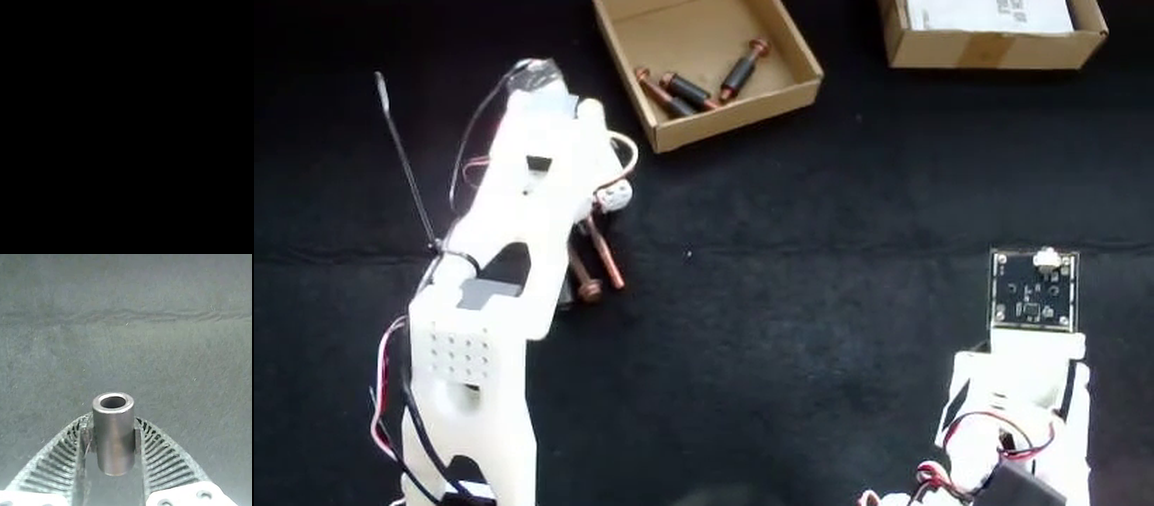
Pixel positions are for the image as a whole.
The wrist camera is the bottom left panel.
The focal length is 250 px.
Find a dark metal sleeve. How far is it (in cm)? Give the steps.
Pixel: (113, 436)
Opposite edges: (113, 392), (113, 475)
Size in the image = 475 - 392 = 83 px
Actual size ≈ 4.1 cm
Distance from the camera = focal length × actual size / size in the image = 250 × 4.1 / 83 = 12.3 cm
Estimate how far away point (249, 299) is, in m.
0.369
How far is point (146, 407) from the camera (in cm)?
25.3
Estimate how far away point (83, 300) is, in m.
0.258
